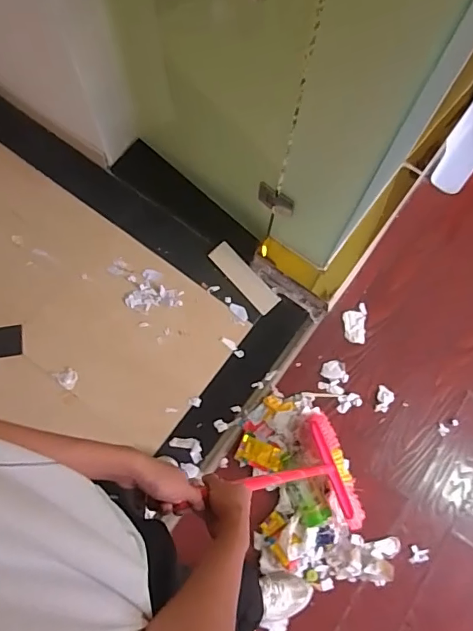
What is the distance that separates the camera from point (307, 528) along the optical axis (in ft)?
4.078

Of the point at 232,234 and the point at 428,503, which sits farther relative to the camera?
the point at 232,234

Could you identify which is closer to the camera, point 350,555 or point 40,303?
point 350,555

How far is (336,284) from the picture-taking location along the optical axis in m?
1.450

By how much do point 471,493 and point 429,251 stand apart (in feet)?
2.413

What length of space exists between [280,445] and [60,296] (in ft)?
2.649

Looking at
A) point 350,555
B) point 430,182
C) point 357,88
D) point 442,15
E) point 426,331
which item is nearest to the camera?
point 442,15

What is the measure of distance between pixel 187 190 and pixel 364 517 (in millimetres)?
1112

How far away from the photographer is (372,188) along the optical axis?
4.773 feet

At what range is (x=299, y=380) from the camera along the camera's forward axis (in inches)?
55.27

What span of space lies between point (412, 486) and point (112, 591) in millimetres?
1133

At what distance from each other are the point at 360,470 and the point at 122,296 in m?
0.868

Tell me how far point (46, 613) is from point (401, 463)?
1198 millimetres

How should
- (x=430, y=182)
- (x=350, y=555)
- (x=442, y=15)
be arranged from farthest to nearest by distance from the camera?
(x=430, y=182) → (x=350, y=555) → (x=442, y=15)

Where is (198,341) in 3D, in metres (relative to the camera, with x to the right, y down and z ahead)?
(-0.117, 0.079, 1.446)

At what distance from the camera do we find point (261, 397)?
137.9 centimetres

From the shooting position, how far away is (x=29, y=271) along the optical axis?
148.7cm

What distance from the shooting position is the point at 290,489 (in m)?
1.271

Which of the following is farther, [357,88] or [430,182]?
[430,182]

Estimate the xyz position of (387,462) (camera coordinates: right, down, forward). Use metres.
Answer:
(0.429, 0.416, 1.334)

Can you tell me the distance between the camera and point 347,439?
1.357 metres

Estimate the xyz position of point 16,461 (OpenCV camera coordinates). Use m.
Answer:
(-0.182, 0.121, 0.389)

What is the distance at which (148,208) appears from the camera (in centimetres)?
157.1
